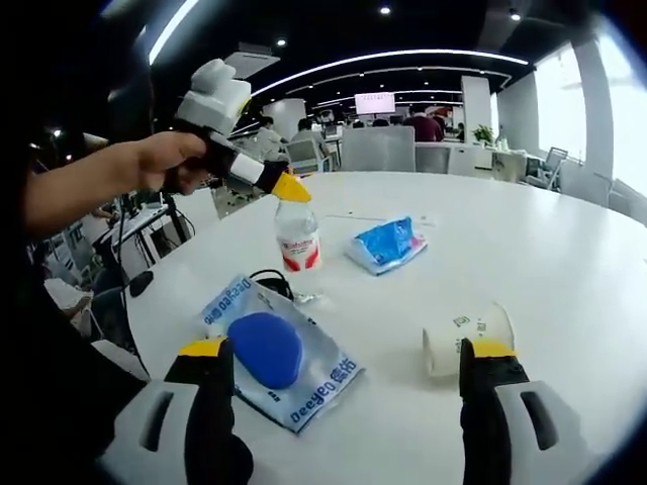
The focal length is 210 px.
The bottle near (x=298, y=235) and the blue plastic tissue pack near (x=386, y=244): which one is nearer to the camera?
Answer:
The bottle.
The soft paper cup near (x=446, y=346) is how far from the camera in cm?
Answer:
About 16.9 cm.
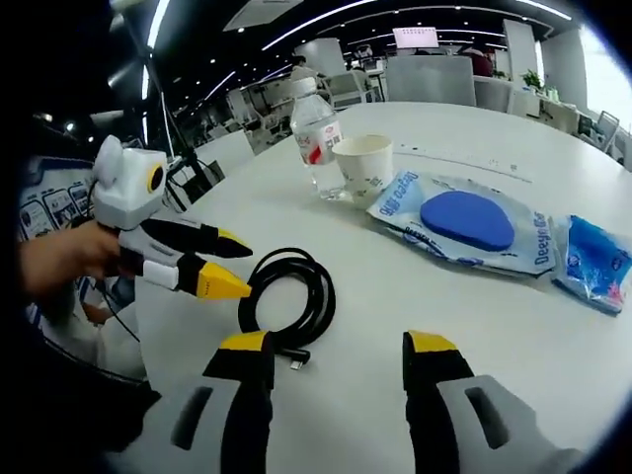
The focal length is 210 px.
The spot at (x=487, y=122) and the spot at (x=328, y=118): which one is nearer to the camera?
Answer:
The spot at (x=328, y=118).
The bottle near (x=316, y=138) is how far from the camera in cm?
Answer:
About 24.0 cm.
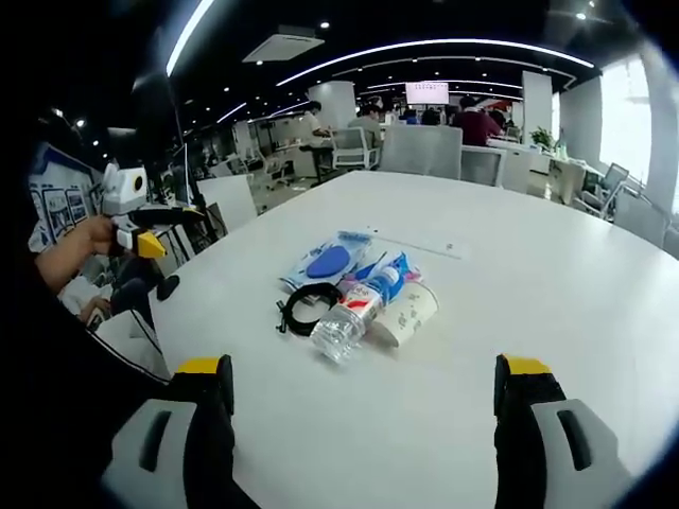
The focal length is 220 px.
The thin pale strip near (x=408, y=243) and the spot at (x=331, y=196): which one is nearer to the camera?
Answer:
The thin pale strip near (x=408, y=243).
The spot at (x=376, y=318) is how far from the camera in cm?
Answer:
About 30.9 cm.
